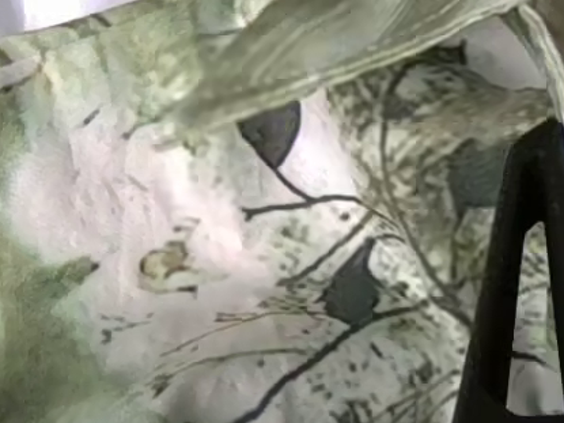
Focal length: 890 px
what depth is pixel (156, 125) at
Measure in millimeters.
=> Roughly 213 mm from the viewpoint.
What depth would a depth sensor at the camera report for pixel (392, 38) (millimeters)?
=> That's 173 mm.
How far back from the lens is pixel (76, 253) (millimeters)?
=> Maybe 201 mm.
